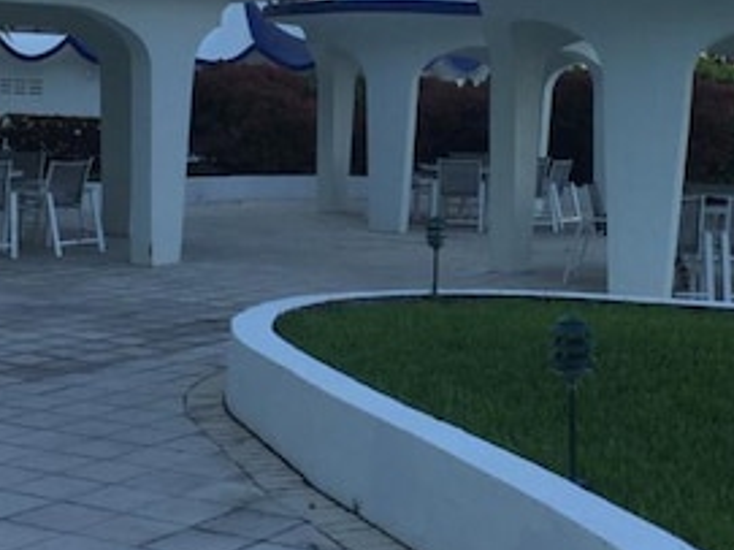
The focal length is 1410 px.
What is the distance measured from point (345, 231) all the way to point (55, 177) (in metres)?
4.79

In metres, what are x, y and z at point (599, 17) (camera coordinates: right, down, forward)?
(1.85, -2.04, 11.03)

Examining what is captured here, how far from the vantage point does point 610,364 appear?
7445 mm

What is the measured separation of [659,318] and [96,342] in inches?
149

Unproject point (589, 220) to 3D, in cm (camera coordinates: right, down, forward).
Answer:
(258, -63, 1634)

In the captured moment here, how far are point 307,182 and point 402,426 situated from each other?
1861 cm

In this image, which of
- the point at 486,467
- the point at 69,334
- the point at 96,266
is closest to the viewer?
the point at 486,467

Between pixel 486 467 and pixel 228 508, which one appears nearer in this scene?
pixel 486 467

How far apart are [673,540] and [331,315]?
16.5ft

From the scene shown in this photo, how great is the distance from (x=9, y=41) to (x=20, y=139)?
10891mm

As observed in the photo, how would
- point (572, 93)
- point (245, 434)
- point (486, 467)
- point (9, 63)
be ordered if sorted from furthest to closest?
point (9, 63)
point (572, 93)
point (245, 434)
point (486, 467)

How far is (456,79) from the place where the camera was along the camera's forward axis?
3159cm

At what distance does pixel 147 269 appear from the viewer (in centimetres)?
1392

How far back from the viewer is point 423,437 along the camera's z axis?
5.35m

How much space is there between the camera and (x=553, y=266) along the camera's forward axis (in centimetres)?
1495

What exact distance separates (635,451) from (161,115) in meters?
9.15

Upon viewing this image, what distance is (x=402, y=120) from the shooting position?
62.4 feet

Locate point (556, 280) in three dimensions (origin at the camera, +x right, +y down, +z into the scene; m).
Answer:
(1.83, 0.05, 13.65)

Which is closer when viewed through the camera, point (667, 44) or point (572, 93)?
point (667, 44)

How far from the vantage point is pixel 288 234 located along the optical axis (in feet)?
59.2

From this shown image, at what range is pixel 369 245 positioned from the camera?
17038mm

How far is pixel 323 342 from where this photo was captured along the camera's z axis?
26.2ft

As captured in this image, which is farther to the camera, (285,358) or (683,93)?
(683,93)
